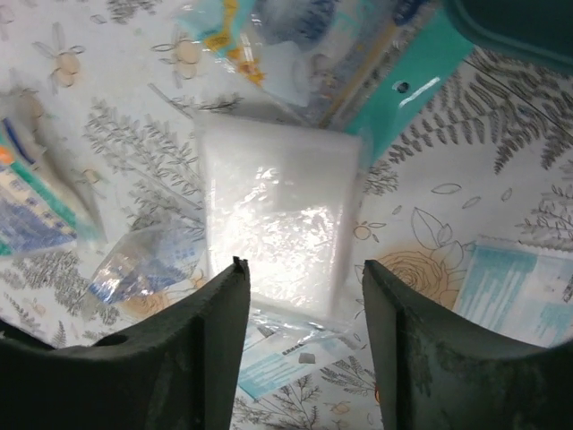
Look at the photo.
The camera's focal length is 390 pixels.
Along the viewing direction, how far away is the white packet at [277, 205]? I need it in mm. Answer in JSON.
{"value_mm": 176}
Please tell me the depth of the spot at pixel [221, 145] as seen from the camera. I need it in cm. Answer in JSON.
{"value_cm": 16.9}
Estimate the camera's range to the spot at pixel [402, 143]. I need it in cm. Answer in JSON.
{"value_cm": 16.7}
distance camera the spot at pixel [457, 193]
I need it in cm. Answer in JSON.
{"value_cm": 17.2}
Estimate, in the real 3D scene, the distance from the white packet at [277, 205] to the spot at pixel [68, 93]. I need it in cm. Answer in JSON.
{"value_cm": 11.7}
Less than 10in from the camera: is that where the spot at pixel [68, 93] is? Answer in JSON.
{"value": true}
